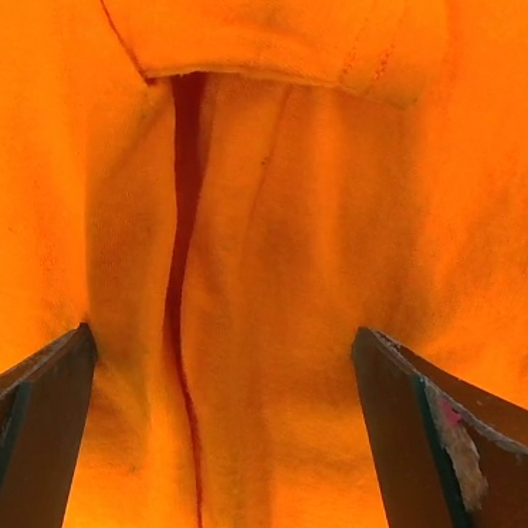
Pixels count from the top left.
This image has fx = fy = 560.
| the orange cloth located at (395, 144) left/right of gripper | right |
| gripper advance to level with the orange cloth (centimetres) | 2.9 |
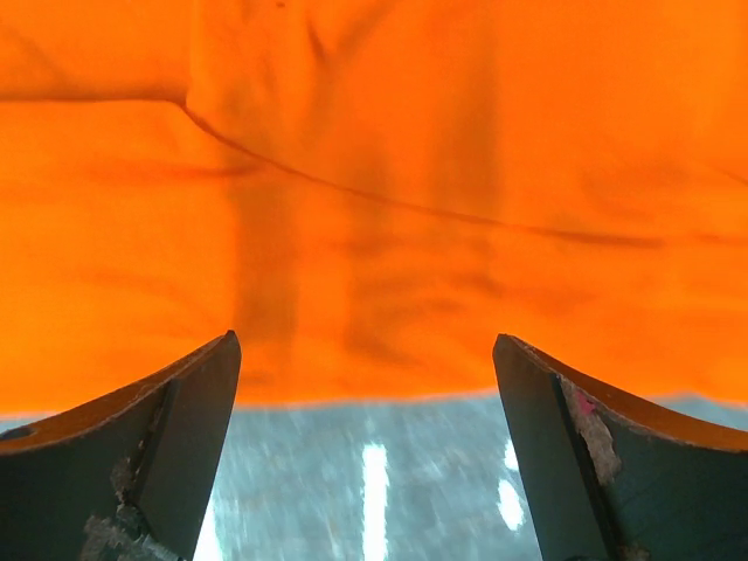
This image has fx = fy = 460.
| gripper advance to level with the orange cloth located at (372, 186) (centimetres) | 4.1 |
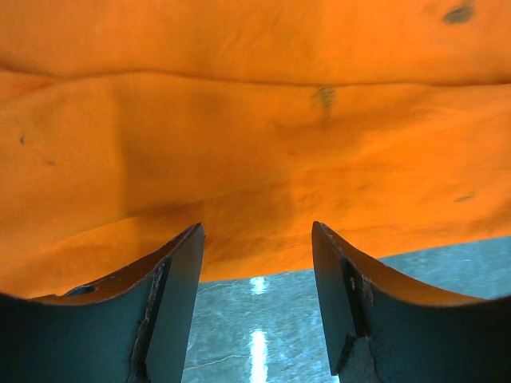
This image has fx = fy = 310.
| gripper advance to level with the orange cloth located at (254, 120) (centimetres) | 4.4 |
